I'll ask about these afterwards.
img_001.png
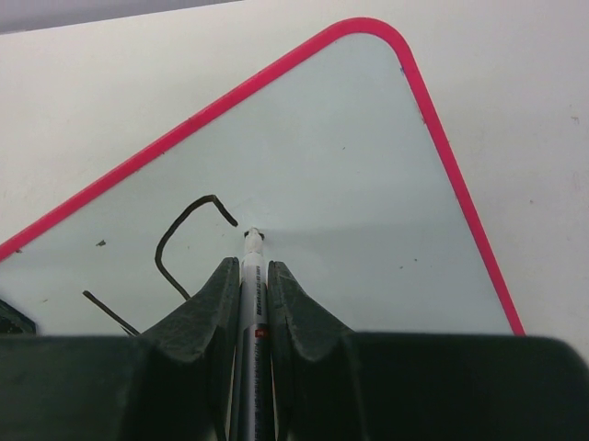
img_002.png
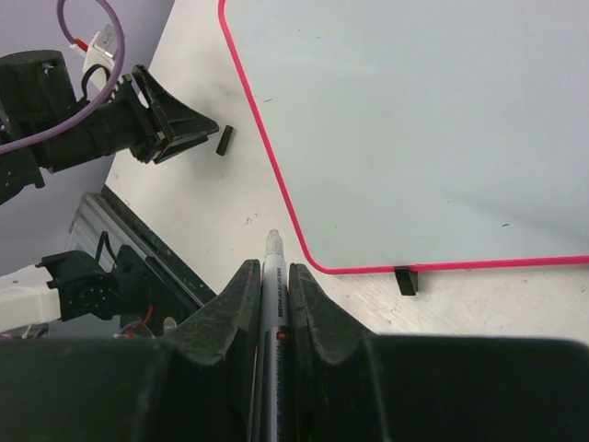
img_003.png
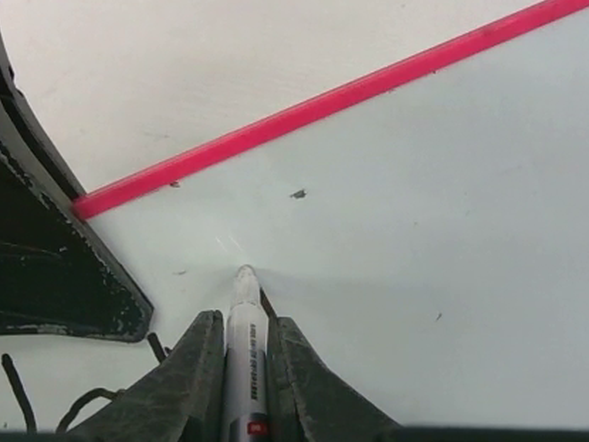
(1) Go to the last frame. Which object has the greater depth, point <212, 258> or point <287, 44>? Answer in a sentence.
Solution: I think point <287, 44>.
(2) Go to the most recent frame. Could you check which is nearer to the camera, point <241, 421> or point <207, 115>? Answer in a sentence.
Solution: It's point <241, 421>.
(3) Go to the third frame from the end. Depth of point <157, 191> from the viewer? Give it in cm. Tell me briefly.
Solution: Somewhere near 17.7 centimeters.
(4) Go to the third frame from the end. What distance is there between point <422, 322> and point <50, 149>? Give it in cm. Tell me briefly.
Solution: Best guess: 46.2 centimeters.
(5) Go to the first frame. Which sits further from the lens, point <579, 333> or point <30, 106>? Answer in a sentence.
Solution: I think point <30, 106>.
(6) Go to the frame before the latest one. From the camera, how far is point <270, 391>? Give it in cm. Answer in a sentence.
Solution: It's about 9.1 centimeters away.
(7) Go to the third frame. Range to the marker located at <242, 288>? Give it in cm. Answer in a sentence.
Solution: I'd estimate 17.8 centimeters.
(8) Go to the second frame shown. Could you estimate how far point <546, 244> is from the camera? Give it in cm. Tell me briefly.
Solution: Maybe 29.6 centimeters.
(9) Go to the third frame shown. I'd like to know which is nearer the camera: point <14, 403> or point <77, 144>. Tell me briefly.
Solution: Point <14, 403>.
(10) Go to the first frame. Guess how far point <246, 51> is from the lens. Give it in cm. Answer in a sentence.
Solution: It's roughly 44.3 centimeters from the lens.
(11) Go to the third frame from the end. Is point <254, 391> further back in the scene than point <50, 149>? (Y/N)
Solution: N
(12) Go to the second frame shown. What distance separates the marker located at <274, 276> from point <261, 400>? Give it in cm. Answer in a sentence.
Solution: That's roughly 4.6 centimeters.
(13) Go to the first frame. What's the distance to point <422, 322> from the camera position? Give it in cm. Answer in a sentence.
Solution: It's 24.6 centimeters away.
